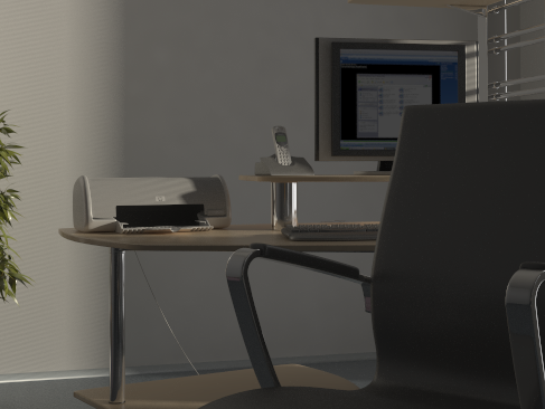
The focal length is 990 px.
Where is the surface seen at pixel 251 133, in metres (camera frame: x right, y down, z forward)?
(-0.10, -0.33, 4.56)

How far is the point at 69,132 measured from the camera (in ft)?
14.3

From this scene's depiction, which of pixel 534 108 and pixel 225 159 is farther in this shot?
pixel 225 159

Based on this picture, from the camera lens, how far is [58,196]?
4.38 metres

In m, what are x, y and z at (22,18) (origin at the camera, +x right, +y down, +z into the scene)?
(-1.08, -0.81, 4.31)

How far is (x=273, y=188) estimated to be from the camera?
2.89 m

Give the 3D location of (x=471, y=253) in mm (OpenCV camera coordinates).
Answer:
(364, 89, 1806)

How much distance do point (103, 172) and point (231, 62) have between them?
760 mm

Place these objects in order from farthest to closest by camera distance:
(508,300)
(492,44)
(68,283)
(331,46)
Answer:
(68,283) > (492,44) > (331,46) > (508,300)

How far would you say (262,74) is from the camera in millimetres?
4558

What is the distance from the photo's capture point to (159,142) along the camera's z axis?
4.46 meters

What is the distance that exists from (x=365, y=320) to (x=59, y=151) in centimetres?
161

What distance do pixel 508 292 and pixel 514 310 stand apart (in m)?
0.03

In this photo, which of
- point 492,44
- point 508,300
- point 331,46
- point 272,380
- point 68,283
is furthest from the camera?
point 68,283

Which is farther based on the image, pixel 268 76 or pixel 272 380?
pixel 268 76

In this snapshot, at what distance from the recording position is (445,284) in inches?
71.9

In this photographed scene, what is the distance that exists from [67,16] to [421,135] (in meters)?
2.75

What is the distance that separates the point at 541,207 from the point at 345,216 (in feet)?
9.65

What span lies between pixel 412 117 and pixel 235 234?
0.89 meters

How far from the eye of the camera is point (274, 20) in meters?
4.56

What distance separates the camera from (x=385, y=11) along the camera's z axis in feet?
15.4

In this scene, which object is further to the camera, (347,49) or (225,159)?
(225,159)

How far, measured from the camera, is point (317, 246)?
2.38 metres
